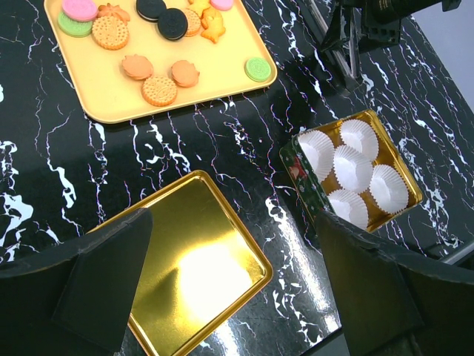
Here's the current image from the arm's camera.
<question>Which side would I find the gold lid near [193, 259] on relative to my fingers, left or right?</question>
<answer>Left.</answer>
<question>depth from camera for the gold lid near [193, 259]
Roughly is fine.</question>
<answer>About 360 millimetres.</answer>
